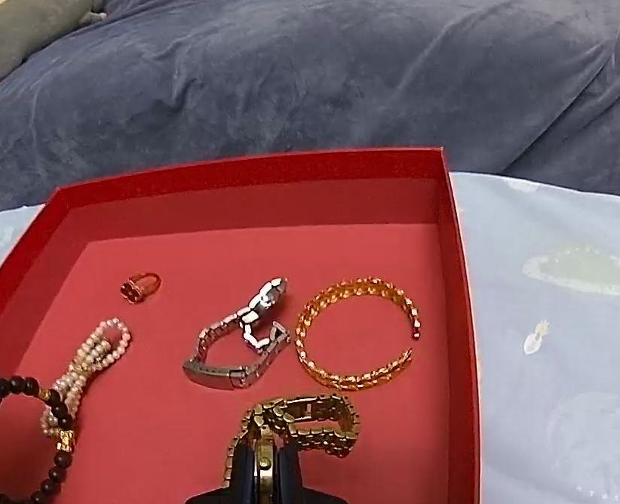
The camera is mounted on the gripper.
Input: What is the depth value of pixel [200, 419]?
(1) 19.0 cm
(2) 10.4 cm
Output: (1) 19.0 cm
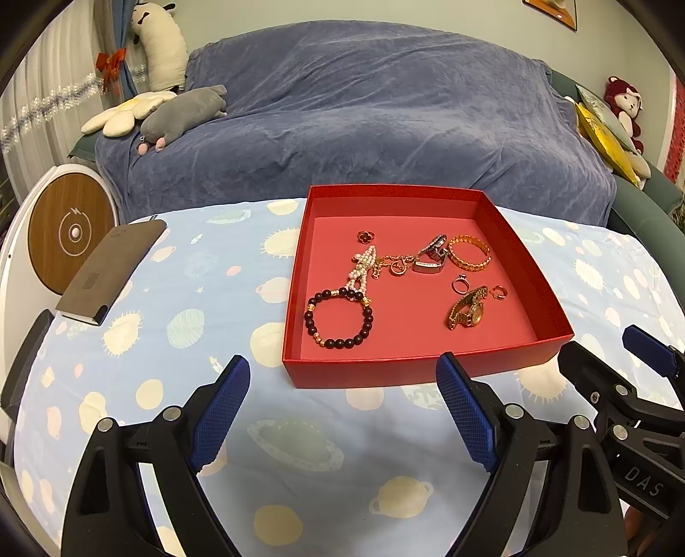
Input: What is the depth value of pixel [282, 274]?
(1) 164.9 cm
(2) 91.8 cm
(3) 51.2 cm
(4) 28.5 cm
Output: (4) 28.5 cm
